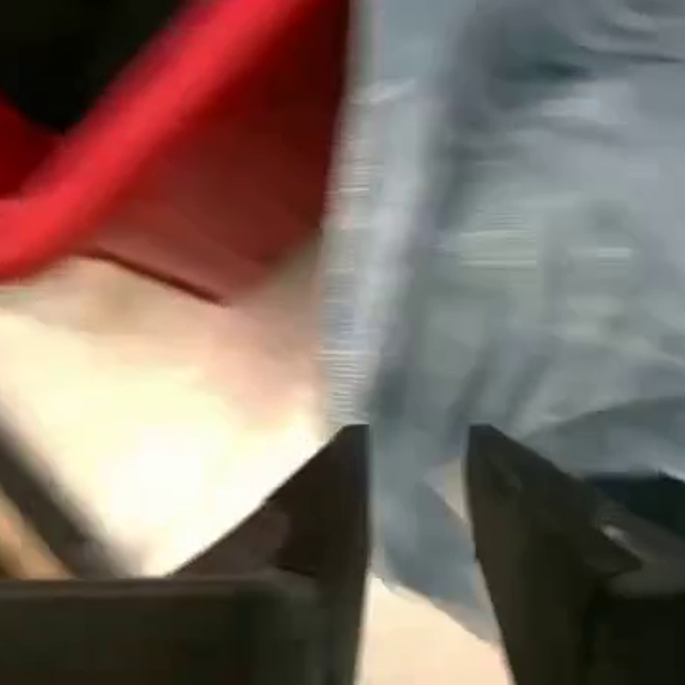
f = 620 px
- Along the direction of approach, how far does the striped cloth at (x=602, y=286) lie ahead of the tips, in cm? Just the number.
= 18.7
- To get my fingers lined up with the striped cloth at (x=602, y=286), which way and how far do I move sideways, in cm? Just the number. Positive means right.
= 10.4
